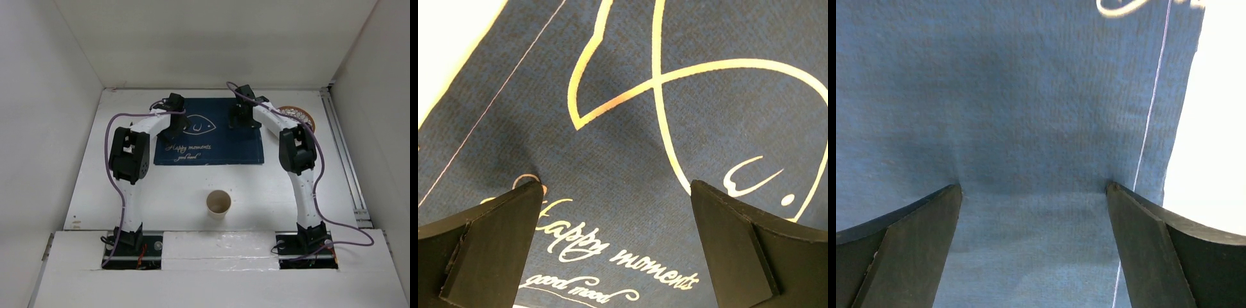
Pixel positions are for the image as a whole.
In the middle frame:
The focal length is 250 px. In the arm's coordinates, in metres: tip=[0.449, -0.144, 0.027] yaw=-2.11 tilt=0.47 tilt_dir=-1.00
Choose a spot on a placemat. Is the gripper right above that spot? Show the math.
Placemat: at (629, 128)
Where the gripper would land: (611, 175)
Gap right in the image: about 0.012 m
Gap up in the image: about 0.031 m
Image right, in the arm's axes = (cos(yaw), sin(yaw)) = (cos(-2.11), sin(-2.11)) = (-0.513, -0.858)
Image up, in the arm's axes = (-sin(yaw), cos(yaw)) = (0.858, -0.513)
Move = gap right * image right + gap up * image up = 0.012 * (-0.513, -0.858) + 0.031 * (0.858, -0.513) = (0.020, -0.026) m
Goal = tip + move = (0.449, -0.144) + (0.020, -0.026) = (0.469, -0.170) m
Length of the move = sqrt(0.020^2 + (-0.026)^2) = 0.033 m
Lined up (within 0.02 m)? 0.033 >= 0.02, so no
